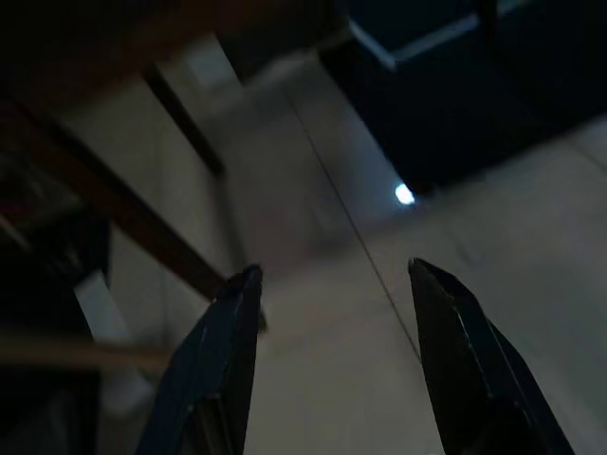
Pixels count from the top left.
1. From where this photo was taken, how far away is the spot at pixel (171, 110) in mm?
1094 mm
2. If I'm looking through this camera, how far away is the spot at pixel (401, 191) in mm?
1005 mm
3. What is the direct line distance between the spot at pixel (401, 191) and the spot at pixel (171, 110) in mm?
679 mm
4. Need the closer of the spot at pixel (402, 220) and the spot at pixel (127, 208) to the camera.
the spot at pixel (127, 208)
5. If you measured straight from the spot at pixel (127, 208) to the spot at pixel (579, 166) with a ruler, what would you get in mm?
950 mm
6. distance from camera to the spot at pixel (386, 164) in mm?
1076 mm
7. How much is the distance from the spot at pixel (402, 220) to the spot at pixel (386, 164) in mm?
201 mm
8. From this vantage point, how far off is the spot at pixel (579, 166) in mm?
887 mm
